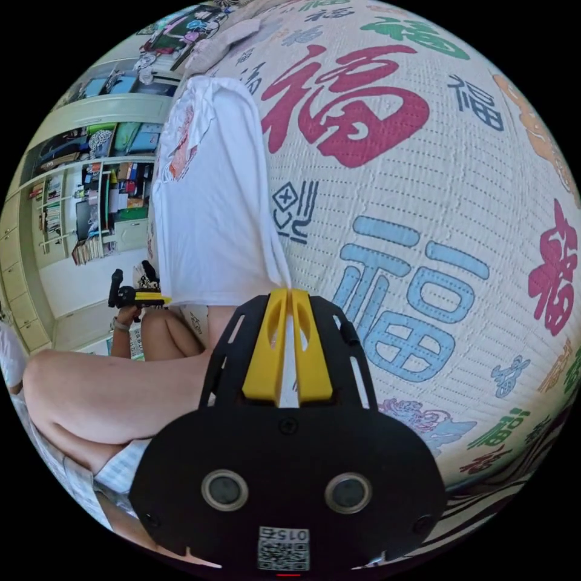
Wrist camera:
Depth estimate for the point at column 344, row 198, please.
0.126m
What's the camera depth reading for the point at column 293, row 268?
0.177m
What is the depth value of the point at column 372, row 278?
0.132m
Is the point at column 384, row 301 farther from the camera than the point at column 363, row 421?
Yes
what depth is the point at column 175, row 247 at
0.375m
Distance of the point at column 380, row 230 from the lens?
0.117m
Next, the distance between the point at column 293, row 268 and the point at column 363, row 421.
0.152m
